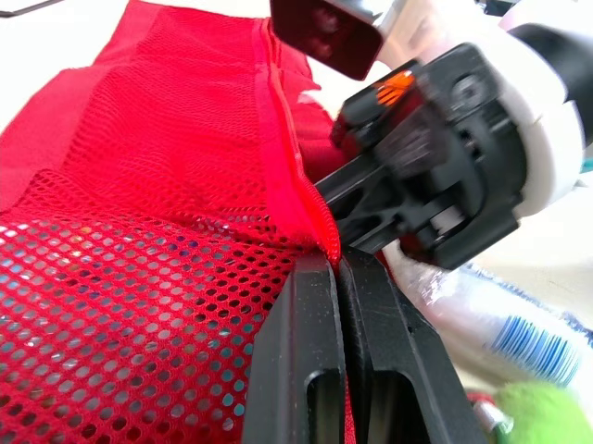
The segment joining the spot at pixel <94, 402> and the small packet seen at <520, 333> has a length of 14.0 cm.
The picture puts the spot at pixel <67, 229> at a depth of 12.5 cm.
Going straight from the spot at pixel <386, 227> to the spot at pixel <86, 128> covers 15.6 cm.
From the lens, the spot at pixel <59, 52> is about 28.5 cm away.
Between the spot at pixel <387, 230> and the spot at pixel <230, 314>, the distance is 5.2 cm.
